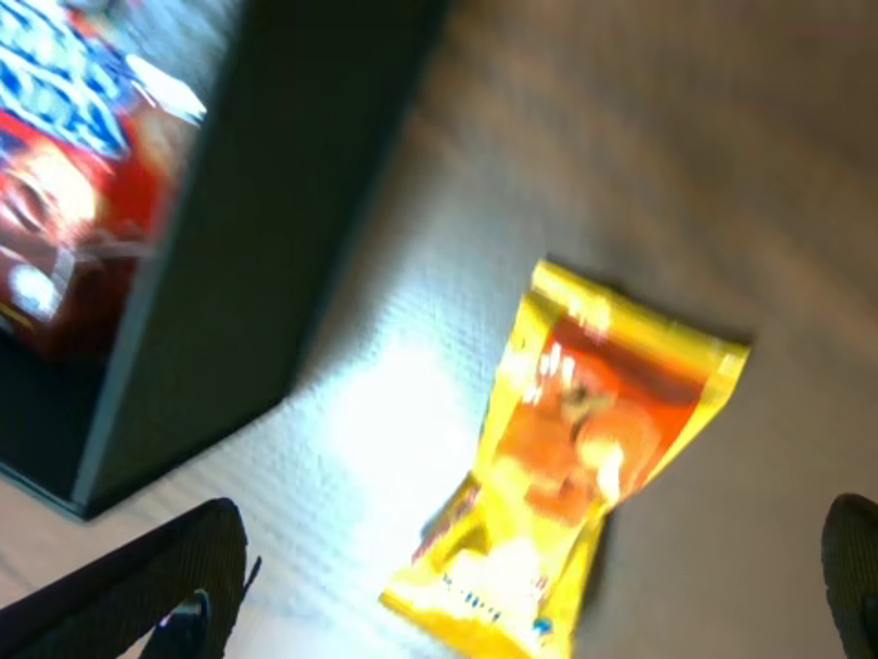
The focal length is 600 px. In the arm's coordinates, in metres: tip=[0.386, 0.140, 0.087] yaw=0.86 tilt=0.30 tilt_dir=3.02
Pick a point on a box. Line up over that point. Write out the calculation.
Box: at (267, 249)
Spot straight below the gripper: (570, 402)
Error right in the image ≈ -0.076 m
Error up in the image ≈ 0.043 m
Image right, in the arm's axes = (cos(yaw), sin(yaw)) = (cos(0.86), sin(0.86)) = (0.652, 0.758)
Image up, in the arm's axes = (-sin(yaw), cos(yaw)) = (-0.758, 0.652)
Move = error right × image right + error up × image up = -0.076 × (0.652, 0.758) + 0.043 × (-0.758, 0.652) = (-0.082, -0.030) m
Goal = tip + move = (0.386, 0.140) + (-0.082, -0.030) = (0.304, 0.110) m
Distance to move = √((-0.082)² + (-0.030)²) = 0.087 m
Lined up to begin with (within 0.02 m)? 0.087 ≥ 0.02, so no
